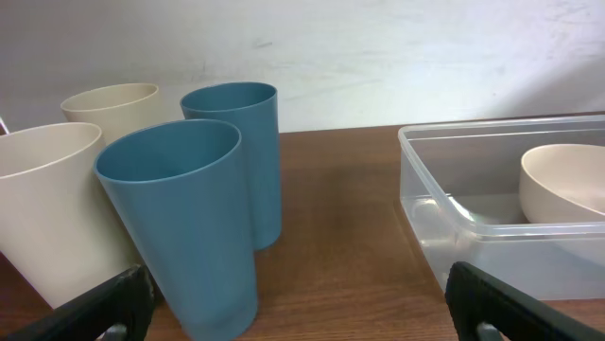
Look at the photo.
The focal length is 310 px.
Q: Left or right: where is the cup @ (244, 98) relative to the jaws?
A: left
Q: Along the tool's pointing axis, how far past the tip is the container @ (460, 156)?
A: 27.8 centimeters
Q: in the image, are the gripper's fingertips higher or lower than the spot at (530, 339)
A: higher
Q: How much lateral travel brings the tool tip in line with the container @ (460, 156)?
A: right 19.5 centimeters
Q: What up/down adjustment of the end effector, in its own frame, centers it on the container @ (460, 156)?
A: down 7.8 centimeters
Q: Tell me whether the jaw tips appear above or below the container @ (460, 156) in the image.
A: below
